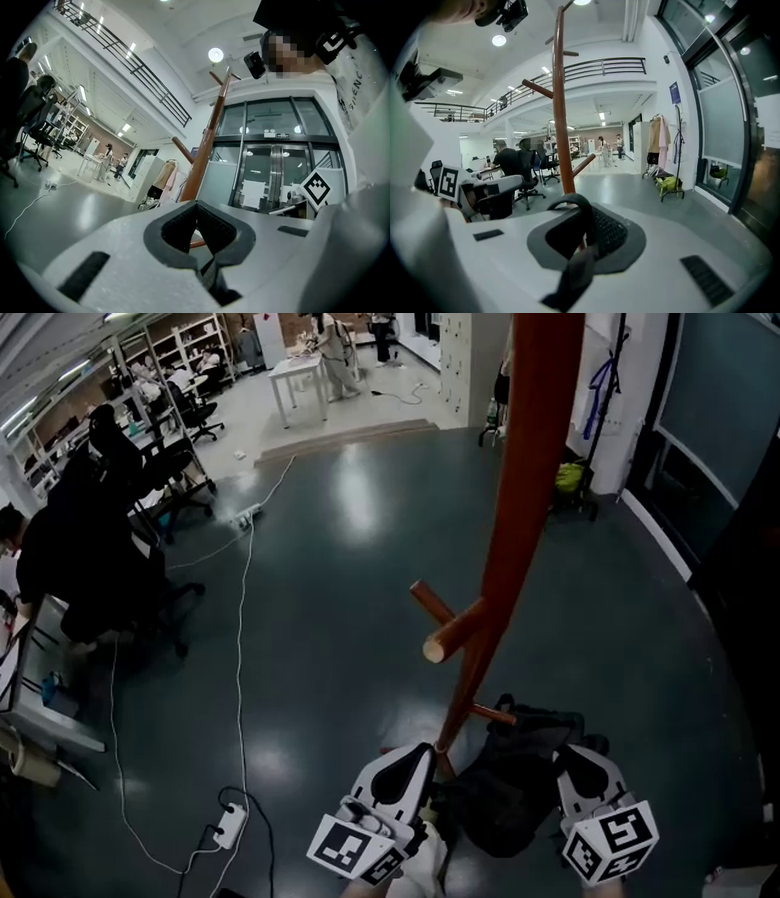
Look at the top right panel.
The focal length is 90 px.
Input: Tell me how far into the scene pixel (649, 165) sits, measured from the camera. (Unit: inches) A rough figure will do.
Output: 87 inches.
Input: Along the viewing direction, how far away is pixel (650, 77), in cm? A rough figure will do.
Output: 194 centimetres.
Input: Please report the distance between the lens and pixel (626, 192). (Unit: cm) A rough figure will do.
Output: 192 centimetres.
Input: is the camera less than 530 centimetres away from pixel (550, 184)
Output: Yep.
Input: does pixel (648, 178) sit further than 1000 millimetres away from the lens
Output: Yep.
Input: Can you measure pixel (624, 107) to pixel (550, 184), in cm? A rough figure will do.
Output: 475 centimetres.
